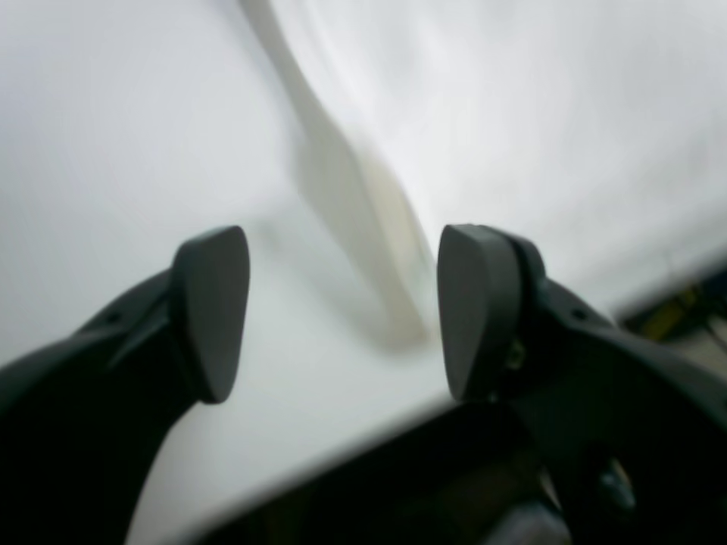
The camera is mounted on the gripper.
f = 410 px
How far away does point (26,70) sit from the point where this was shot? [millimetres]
193mm
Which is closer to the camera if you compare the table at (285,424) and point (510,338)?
point (510,338)
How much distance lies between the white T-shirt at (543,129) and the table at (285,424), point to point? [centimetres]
20.3cm
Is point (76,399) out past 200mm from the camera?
no
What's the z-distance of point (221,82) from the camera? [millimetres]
190mm
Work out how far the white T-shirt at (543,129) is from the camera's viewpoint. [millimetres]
193mm
